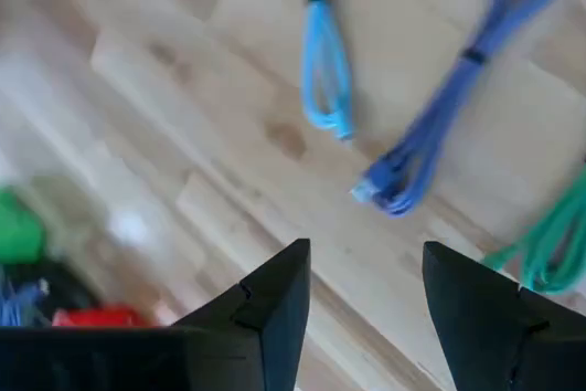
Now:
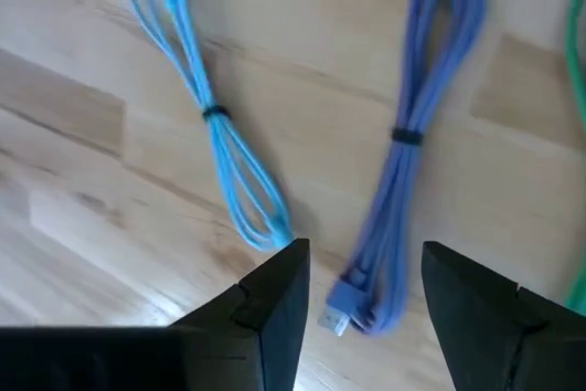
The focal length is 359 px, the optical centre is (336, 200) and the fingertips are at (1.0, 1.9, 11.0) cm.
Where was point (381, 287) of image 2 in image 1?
[409, 179]
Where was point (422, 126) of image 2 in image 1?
[487, 51]
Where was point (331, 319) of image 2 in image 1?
[362, 189]
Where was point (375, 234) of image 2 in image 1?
[418, 134]
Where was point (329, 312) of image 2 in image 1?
[362, 183]
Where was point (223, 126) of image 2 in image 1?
[319, 15]
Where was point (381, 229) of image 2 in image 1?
[425, 131]
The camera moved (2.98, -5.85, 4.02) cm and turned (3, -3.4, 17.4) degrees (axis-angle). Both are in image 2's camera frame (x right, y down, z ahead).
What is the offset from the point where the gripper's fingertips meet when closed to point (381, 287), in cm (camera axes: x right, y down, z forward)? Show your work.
Match in image 1: (409, 179)
Lens distortion: small
Without the rotation = (409, 179) rotated by (-3, 3.4, -17.4) degrees = (424, 173)
Shift in y = 173 - 287 = -114 px
Pixels from centre = 173 - 200 = -27 px
Depth = (focal length * move down - pixels from centre * move ahead) / shift = (359 * (-5.85) - (-27) * 4.02) / (-114) = (-2100.15 - (-108.54)) / (-114) = -1991.61 / (-114) = 17.5 cm
Right of the camera = (x - centre x) * depth / focal length = (381 - 336) * 17.5 / 359 = 2.2 cm
Down from the camera = (y - centre y) * depth / focal length = (287 - 200) * 17.5 / 359 = 4.2 cm
From the fingertips = (right, down, depth) - fingertips = (2.2, 4.2, 17.5) - (1.0, 1.9, 11.0) = (1.2, 2.3, 6.5) cm
If I closed now, would that point be between the fingertips? no
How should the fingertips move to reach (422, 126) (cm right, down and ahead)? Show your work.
Match in image 1: (487, 51)
Lens distortion: small
Without the rotation = (487, 51) rotated by (-3, 3.4, -17.4) degrees = (459, 28)
Shift in y = 28 - 126 = -98 px
Pixels from centre = 28 - 200 = -172 px
Depth = (focal length * move down - pixels from centre * move ahead) / shift = (359 * (-5.85) - (-172) * 4.02) / (-98) = (-2100.15 - (-691.44)) / (-98) = -1408.71 / (-98) = 14.4 cm
Right of the camera = (x - centre x) * depth / focal length = (422 - 336) * 14.4 / 359 = 3.4 cm
Down from the camera = (y - centre y) * depth / focal length = (126 - 200) * 14.4 / 359 = -3.0 cm
From the fingertips = (right, down, depth) - fingertips = (3.4, -3.0, 14.4) - (1.0, 1.9, 11.0) = (2.4, -4.9, 3.4) cm
If I closed now, would that point be between the fingertips? no
